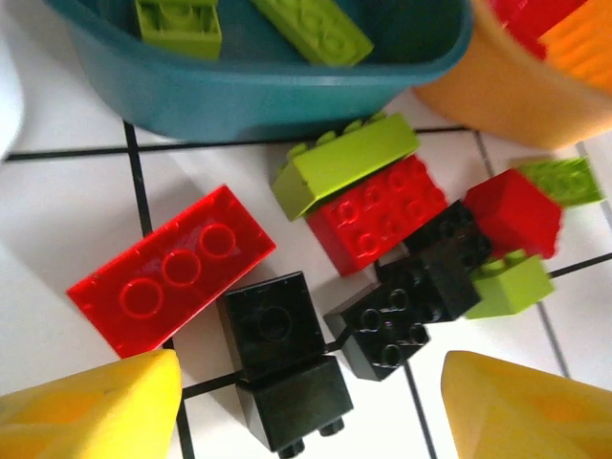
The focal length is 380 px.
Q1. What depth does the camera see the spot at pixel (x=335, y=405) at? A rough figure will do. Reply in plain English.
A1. 13 cm or so.

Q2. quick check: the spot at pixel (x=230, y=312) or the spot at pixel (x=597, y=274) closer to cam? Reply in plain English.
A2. The spot at pixel (x=230, y=312), I think.

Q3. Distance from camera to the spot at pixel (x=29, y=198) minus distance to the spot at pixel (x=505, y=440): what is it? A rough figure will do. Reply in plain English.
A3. 7 cm behind.

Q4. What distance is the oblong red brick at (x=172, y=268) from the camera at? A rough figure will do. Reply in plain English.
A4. 13 cm, roughly.

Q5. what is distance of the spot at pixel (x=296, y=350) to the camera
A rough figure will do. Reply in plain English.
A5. It's about 14 cm away.

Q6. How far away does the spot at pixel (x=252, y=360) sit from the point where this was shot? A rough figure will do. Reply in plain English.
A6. Around 13 cm.

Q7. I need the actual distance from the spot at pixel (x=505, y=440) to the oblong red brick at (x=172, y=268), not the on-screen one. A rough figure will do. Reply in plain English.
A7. My estimate is 11 cm.

